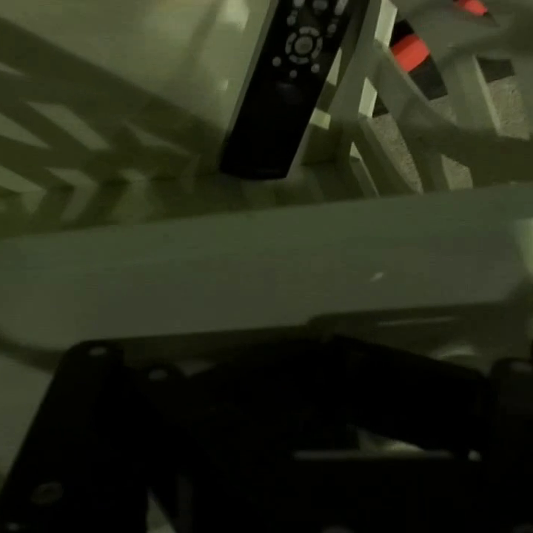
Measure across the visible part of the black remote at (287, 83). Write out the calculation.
True size ~ 5.6 cm
Edges: (254, 69), (318, 97)
Size in pixels = sqrt((318 - 254)**2 + (97 - 69)**2) = 70 px
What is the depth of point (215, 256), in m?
0.116
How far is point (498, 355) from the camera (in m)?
0.166
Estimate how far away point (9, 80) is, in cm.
40.5
